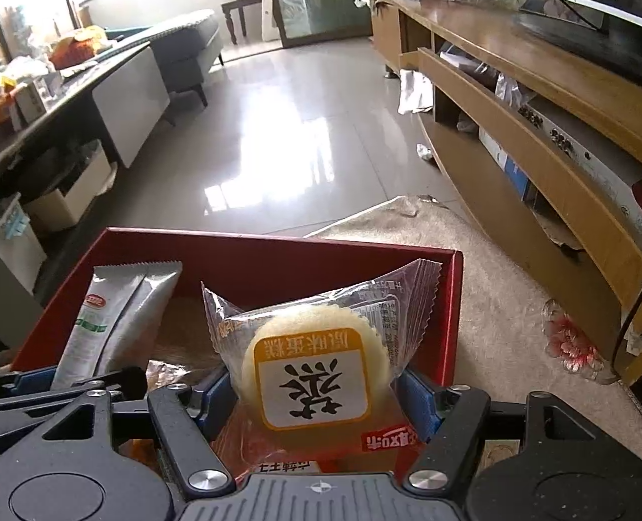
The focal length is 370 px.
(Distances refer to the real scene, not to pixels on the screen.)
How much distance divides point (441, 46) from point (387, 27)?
574 mm

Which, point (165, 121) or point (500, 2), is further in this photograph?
point (165, 121)

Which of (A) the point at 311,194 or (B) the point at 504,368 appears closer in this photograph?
(B) the point at 504,368

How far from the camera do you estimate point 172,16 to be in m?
2.693

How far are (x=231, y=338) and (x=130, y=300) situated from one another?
11.3 cm

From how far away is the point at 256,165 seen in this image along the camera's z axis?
1.040m

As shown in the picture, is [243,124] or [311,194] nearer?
[311,194]

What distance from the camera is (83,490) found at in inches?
1.73

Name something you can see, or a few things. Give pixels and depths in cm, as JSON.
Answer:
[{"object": "red box", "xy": [271, 251], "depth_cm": 23.6}, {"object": "wrapped round yellow cake", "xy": [316, 371], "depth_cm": 10.0}, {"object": "wooden TV cabinet", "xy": [536, 151], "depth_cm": 35.4}, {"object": "embroidered cloth", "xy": [521, 306], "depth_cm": 24.1}]

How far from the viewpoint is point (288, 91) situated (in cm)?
149.6

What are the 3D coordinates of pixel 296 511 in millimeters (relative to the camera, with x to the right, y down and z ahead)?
(-4, 38, 47)

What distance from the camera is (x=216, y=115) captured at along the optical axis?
1.418 m

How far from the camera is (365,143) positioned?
3.389 feet

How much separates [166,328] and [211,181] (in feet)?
2.668

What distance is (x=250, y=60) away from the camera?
6.966 ft

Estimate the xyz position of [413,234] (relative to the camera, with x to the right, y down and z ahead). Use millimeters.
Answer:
(78, -23, 311)

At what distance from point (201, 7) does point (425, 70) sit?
10.153ft

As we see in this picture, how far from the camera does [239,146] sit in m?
1.153
